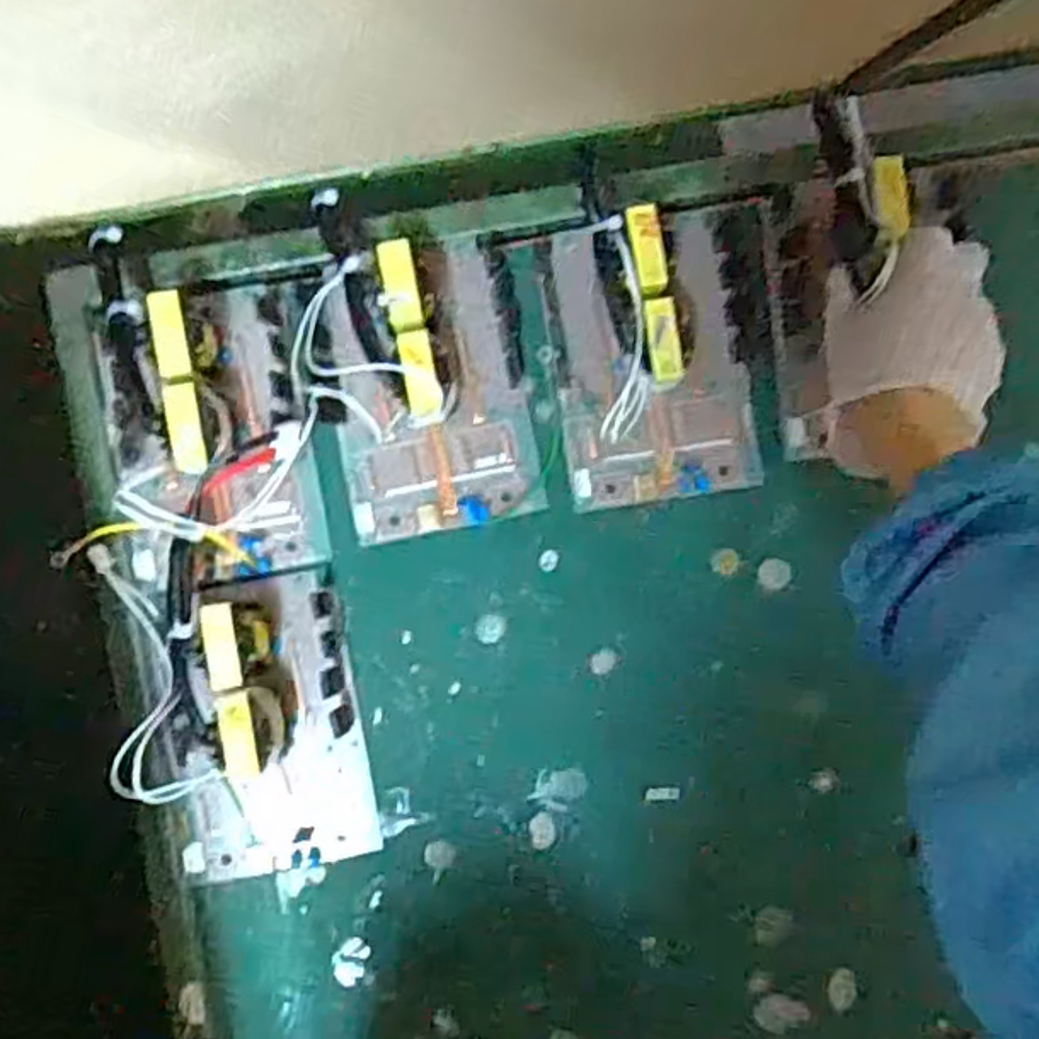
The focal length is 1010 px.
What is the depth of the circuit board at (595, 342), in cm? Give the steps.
Endpoints: (668, 214), (707, 494)
Real span ~ 15.9 cm
Span in pixels = sqrt((707 - 668)**2 + (494 - 214)**2) = 283 px
Depth = focal length * real span / span in pixels = 1010 * 15.9 / 283 = 56.7 cm
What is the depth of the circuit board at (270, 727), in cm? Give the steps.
Endpoints: (282, 574), (282, 873)
Real span ~ 16.5 cm
Span in pixels = 873 - 574 = 299 px
Depth = focal length * real span / span in pixels = 1010 * 16.5 / 299 = 55.7 cm
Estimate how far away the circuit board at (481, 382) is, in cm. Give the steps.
Endpoints: (431, 239), (477, 525)
Real span ~ 16.1 cm
Span in pixels = sqrt((477 - 431)**2 + (525 - 239)**2) = 290 px
Depth = focal length * real span / span in pixels = 1010 * 16.1 / 290 = 56.1 cm
